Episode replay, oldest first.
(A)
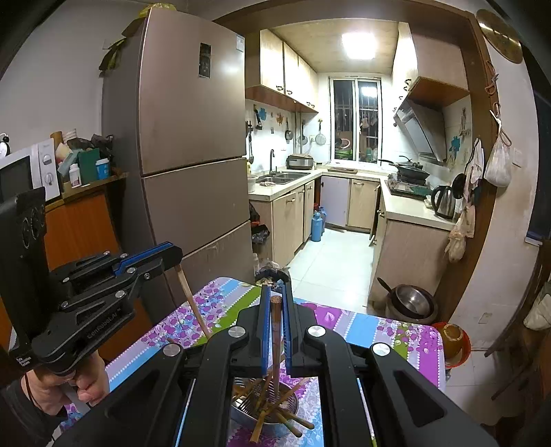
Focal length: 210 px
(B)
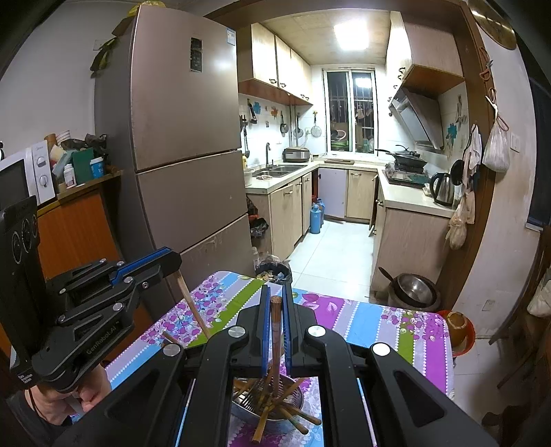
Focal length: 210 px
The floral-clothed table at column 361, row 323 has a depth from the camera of 1.5 ft.
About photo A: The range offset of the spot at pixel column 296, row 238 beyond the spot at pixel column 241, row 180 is 3.7 ft.
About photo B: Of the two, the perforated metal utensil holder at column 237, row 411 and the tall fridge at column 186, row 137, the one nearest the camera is the perforated metal utensil holder.
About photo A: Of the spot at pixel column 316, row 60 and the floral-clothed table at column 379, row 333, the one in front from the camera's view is the floral-clothed table at column 379, row 333.
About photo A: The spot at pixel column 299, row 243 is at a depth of 7.5 ft.
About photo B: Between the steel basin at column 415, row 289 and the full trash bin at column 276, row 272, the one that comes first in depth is the steel basin.
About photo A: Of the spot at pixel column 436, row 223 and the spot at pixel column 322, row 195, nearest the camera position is the spot at pixel column 436, row 223.
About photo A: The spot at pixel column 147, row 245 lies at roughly 2.4 ft from the camera.
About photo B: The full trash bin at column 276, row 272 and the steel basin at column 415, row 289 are 3.3 ft apart.
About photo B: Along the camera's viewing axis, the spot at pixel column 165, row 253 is 0.5 ft out.
